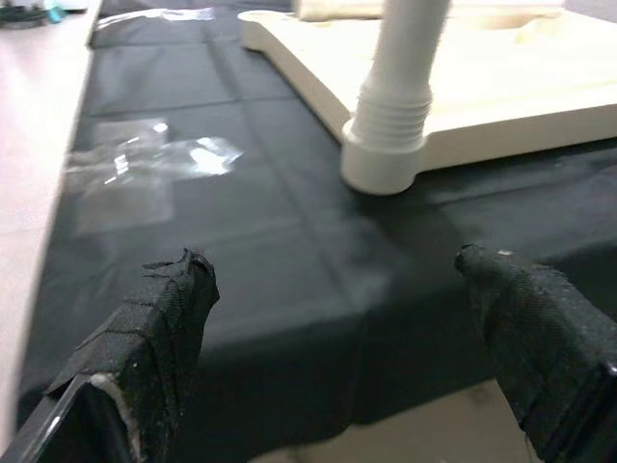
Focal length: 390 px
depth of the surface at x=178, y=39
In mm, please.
487
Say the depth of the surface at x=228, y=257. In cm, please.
21.2
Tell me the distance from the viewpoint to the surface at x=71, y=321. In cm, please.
17.5
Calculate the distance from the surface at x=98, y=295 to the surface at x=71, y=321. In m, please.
0.016
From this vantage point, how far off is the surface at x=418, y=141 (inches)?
10.2
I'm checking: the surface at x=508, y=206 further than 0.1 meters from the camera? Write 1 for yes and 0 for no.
1
